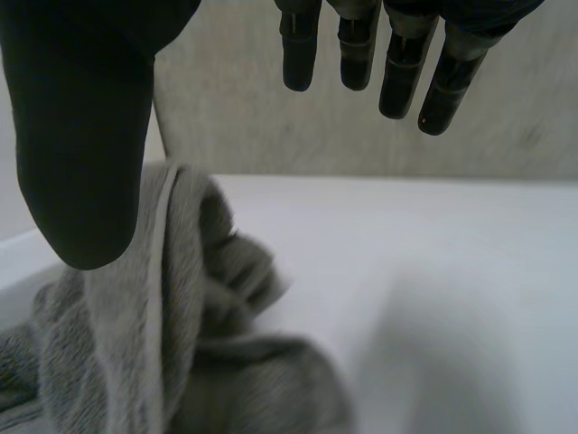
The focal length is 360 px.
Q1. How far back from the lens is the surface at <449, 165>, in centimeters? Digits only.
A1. 61

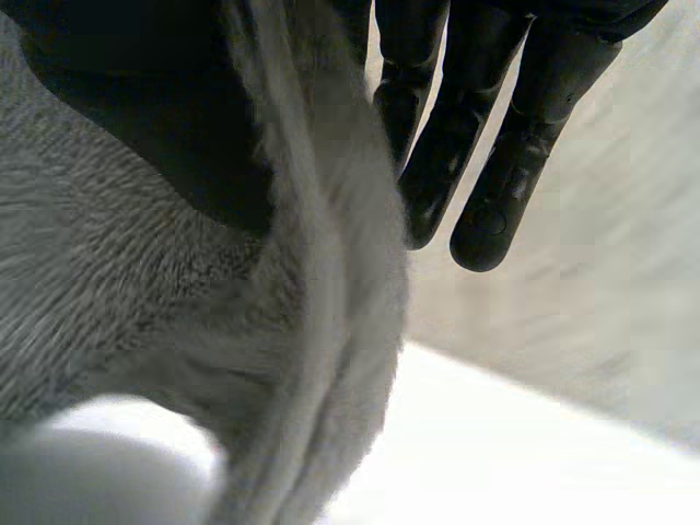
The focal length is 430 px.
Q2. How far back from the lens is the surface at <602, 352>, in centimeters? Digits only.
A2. 52

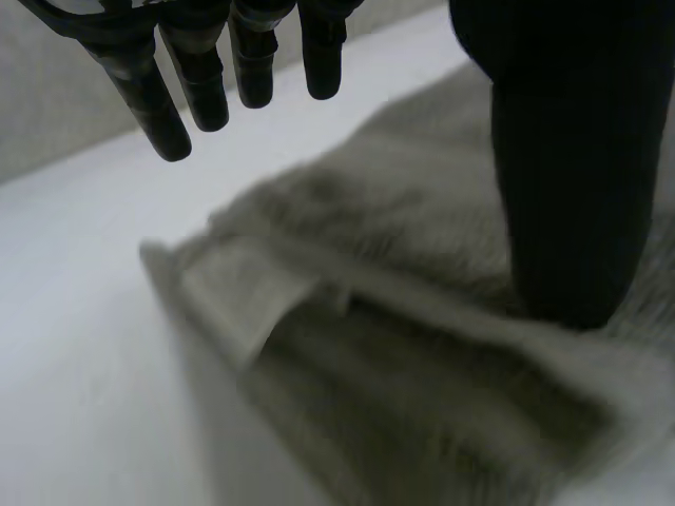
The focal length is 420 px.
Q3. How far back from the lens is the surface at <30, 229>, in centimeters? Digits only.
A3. 44

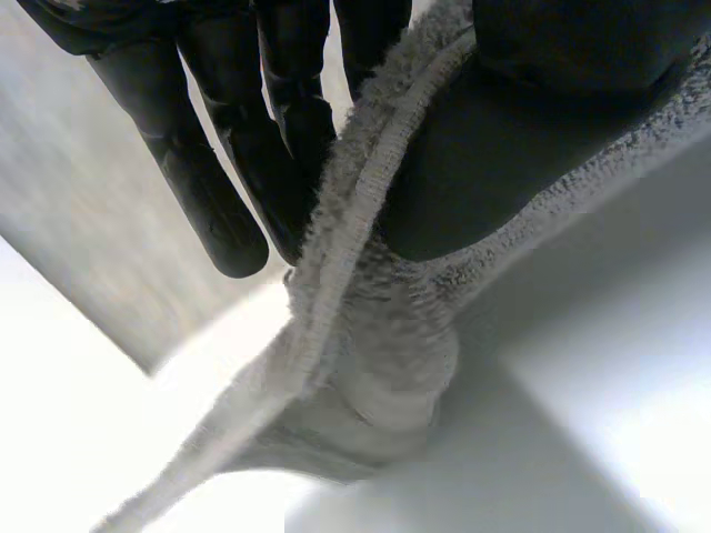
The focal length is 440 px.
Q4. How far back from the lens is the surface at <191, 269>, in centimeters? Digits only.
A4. 59

